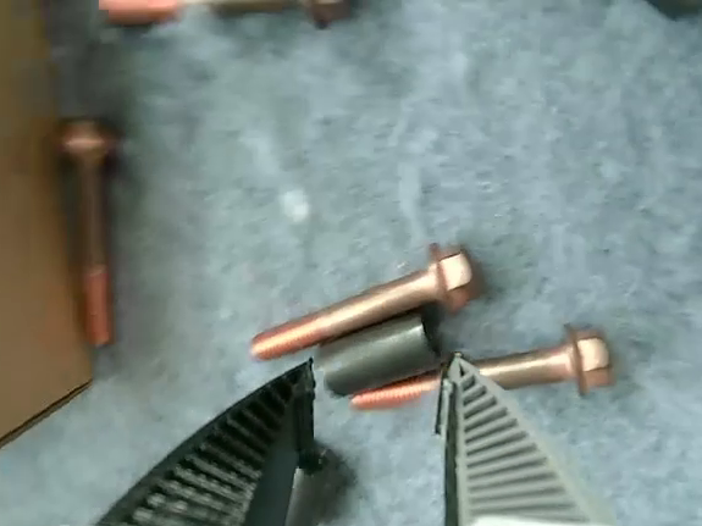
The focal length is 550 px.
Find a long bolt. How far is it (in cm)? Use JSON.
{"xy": [87, 143], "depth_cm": 16.2}
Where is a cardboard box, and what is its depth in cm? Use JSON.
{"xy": [21, 359], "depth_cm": 16.8}
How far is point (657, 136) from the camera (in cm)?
13.7
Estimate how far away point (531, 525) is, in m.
0.078
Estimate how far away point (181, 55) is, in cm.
16.2
